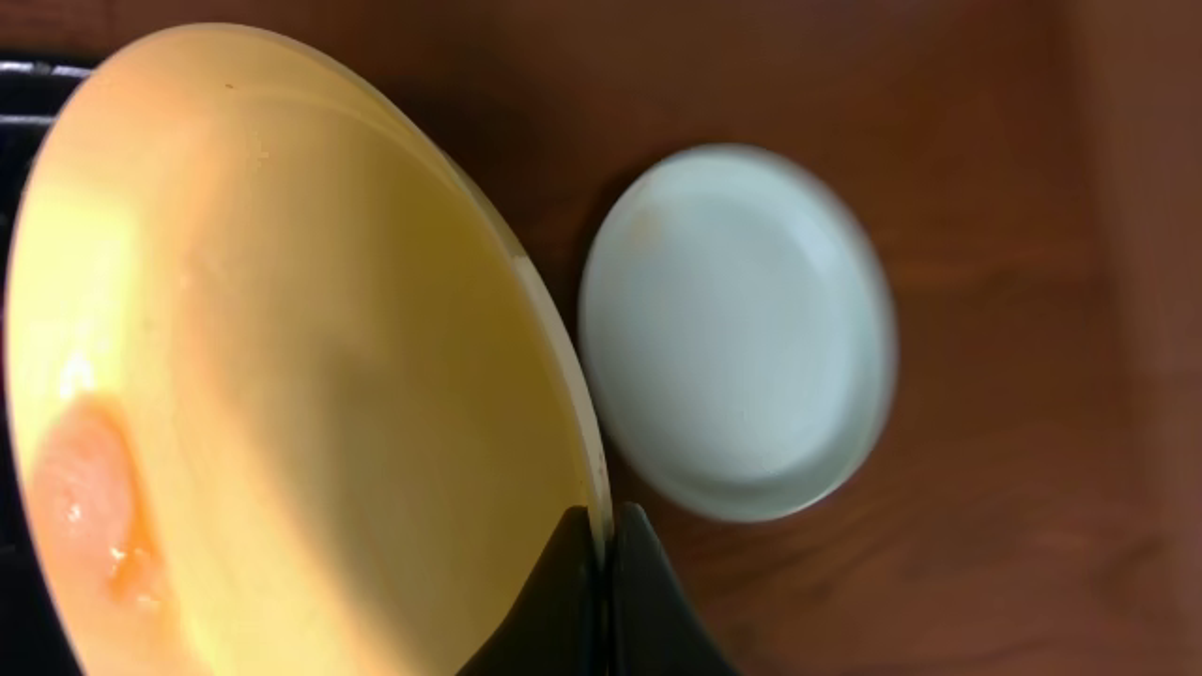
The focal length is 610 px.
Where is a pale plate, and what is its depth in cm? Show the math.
Position in the image: (739, 329)
Endpoints: (678, 155), (796, 511)
Span in the image = √((796 - 678)² + (511 - 155)²) = 375 px
Real span ≈ 19.3 cm
Depth = focal length · real span / span in the image = 610 · 19.3 / 375 = 31.4 cm
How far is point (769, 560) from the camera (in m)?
0.31
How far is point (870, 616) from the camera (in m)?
0.33
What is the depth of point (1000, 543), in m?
0.38
